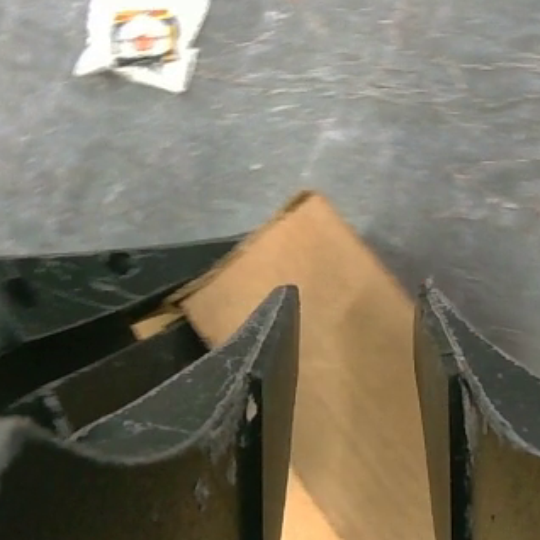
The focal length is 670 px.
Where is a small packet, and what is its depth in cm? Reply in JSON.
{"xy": [150, 4], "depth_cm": 30.1}
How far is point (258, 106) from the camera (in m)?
0.289
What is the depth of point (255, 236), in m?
0.180
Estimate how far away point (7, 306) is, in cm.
14.3
